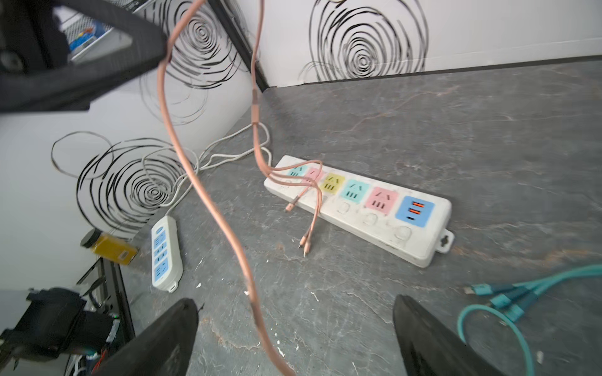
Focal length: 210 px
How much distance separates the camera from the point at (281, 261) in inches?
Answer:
The point at (281, 261) lies at roughly 13.3 inches from the camera.
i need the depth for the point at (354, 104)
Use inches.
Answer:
The camera sees the point at (354, 104) at a depth of 19.4 inches.
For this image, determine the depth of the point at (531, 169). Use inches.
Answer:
The depth at the point at (531, 169) is 9.9 inches.
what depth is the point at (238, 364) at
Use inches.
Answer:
From where the picture was taken, the point at (238, 364) is about 10.9 inches away.
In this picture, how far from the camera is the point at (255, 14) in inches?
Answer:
The point at (255, 14) sits 26.4 inches from the camera.
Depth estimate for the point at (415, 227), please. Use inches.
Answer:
The range from the camera to the point at (415, 227) is 9.7 inches.
